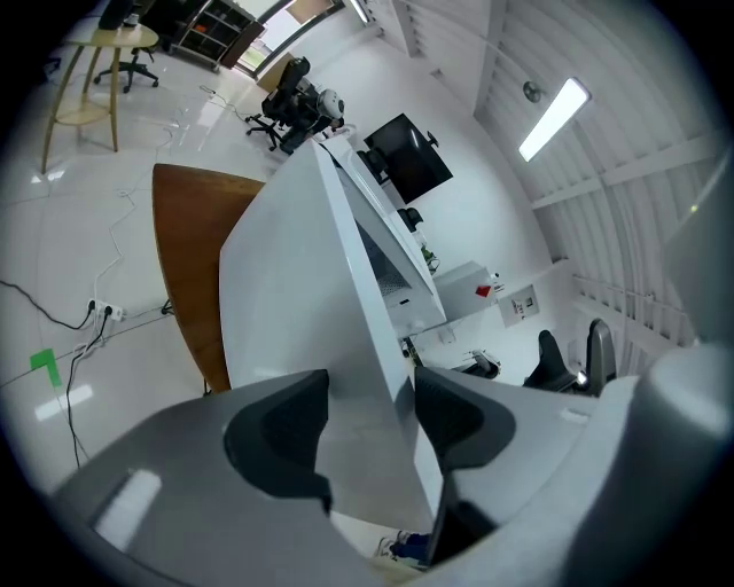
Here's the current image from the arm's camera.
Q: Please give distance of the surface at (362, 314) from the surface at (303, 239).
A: 6.4cm
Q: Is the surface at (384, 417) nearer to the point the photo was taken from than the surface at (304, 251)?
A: Yes
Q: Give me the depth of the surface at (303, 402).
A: 6.3cm
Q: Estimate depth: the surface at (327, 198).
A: 10.2cm
